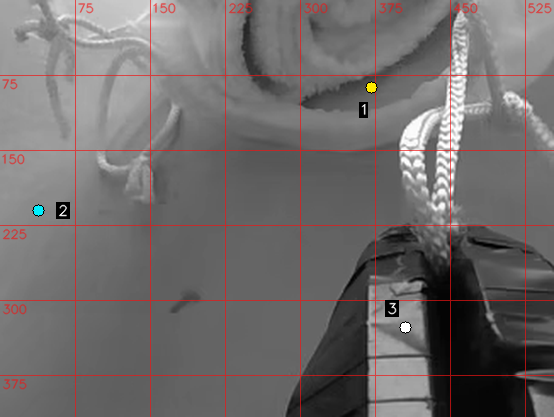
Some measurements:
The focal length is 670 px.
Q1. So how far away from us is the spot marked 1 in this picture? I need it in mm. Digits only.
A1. 205

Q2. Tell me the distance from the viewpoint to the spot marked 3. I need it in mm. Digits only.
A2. 66

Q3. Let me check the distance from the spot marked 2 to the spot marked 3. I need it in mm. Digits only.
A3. 194

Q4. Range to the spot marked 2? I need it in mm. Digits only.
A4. 236

